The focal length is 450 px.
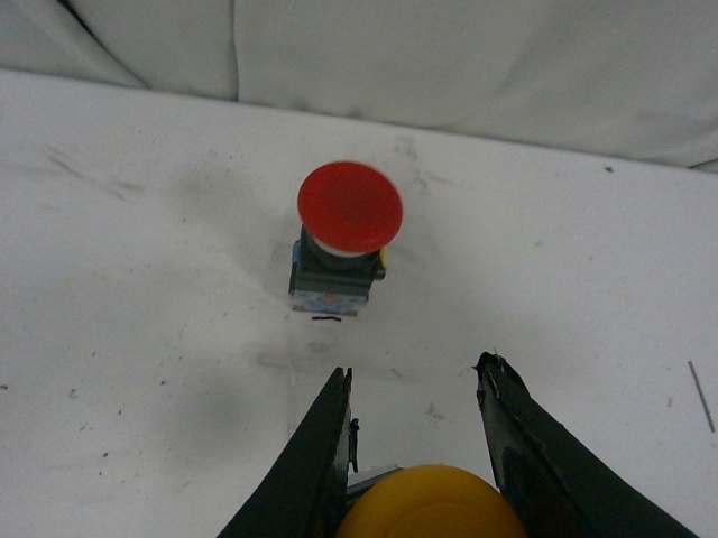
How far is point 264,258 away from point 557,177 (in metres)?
0.198

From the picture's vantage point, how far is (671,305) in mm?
267

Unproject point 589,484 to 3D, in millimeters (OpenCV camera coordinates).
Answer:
(33, 31, 64)

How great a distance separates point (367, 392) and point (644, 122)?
0.235m

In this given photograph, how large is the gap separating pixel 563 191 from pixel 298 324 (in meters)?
0.194

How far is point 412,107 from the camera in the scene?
26.3cm

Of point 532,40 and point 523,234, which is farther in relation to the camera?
point 523,234

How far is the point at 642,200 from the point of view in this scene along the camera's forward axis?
30.1 centimetres

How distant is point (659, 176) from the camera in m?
0.314

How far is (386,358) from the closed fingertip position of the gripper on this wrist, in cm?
11.8

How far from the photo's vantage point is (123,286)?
0.207 meters

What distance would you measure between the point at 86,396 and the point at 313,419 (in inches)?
5.94

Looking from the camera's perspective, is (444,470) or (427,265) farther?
(427,265)

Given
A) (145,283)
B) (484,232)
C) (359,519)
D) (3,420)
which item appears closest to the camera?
(359,519)

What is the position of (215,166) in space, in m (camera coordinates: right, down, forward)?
(-0.079, -0.059, 0.245)

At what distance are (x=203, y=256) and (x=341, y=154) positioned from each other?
0.332 ft

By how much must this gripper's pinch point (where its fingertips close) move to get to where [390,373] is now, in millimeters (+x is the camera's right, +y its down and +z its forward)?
(7, 25, 114)

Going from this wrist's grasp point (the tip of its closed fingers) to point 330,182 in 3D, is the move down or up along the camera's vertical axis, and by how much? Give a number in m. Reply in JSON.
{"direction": "up", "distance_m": 0.056}

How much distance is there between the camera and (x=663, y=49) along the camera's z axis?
218mm

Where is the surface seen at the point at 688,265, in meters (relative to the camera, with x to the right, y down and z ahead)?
(0.211, -0.006, 0.284)

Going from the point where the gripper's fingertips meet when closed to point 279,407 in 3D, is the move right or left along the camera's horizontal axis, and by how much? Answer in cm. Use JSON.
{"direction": "left", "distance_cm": 4.3}

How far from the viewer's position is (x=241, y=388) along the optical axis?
0.198 meters

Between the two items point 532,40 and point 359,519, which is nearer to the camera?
point 359,519

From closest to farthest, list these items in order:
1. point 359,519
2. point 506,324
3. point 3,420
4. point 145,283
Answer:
point 359,519
point 3,420
point 145,283
point 506,324

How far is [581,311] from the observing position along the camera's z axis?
0.252 metres

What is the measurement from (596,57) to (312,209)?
0.573 feet

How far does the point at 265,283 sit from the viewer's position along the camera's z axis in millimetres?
222
